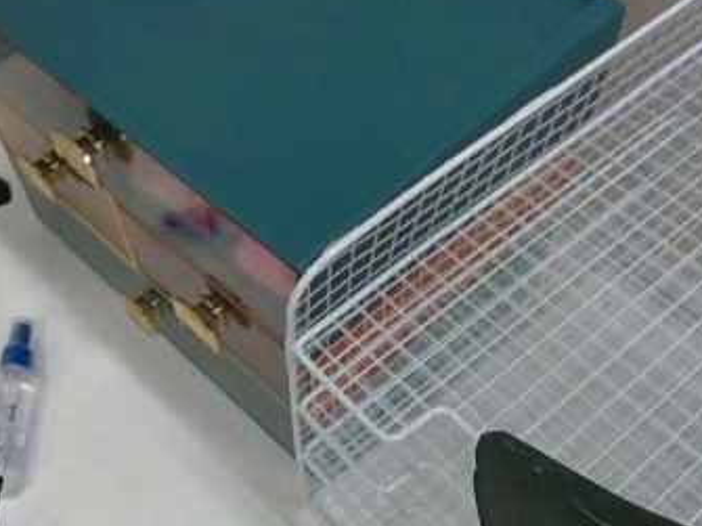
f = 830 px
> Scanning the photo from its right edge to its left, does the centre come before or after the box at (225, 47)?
Before.
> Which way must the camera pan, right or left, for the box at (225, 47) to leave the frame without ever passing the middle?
Right.
